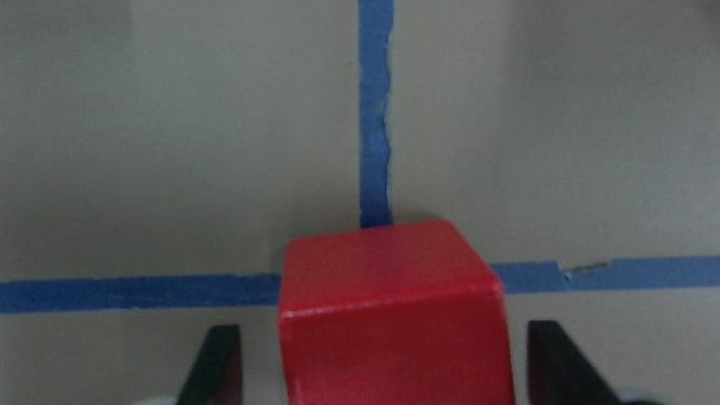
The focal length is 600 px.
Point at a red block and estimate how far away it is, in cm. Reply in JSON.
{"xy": [392, 323], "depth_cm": 14.7}
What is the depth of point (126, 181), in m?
0.194
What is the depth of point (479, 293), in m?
0.147
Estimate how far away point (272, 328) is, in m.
0.203
